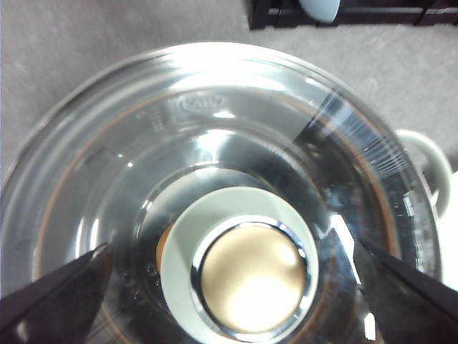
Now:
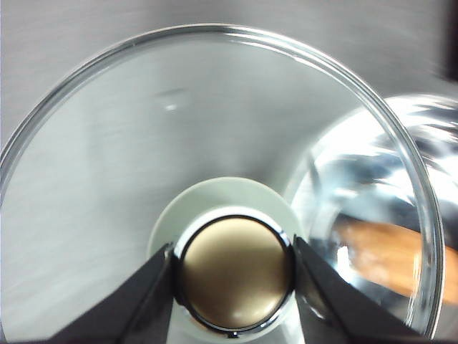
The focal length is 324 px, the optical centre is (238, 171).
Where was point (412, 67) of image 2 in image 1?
[212, 27]
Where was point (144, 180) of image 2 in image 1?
out of view
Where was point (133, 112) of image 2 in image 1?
out of view
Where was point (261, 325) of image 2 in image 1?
moved
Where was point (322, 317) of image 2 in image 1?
on the gripper
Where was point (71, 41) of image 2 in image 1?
out of view
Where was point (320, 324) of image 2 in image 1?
on the gripper
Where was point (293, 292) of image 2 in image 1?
on the gripper
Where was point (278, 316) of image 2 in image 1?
moved
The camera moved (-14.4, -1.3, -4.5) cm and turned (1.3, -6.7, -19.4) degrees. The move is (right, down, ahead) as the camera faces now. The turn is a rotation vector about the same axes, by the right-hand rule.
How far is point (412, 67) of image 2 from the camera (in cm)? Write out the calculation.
In image 1: (212, 27)
Lens distortion: small
With the camera's turn undone = (212, 27) rotated by (-1.3, 6.7, 19.4) degrees = (297, 41)
Shift in x = 297 - 412 = -115 px
Pixels from centre = 297 - 238 = 59 px
Depth = (focal length * move right - pixels from centre * move ahead) / shift = (324 * (-14.4) - 59 * (-4.5)) / (-115) = (-4665.6 - (-265.5)) / (-115) = -4400.1 / (-115) = 38.3 cm
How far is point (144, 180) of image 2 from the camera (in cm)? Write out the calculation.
In image 1: out of view, so can't triangulate
Estimated depth ~ 35.4 cm
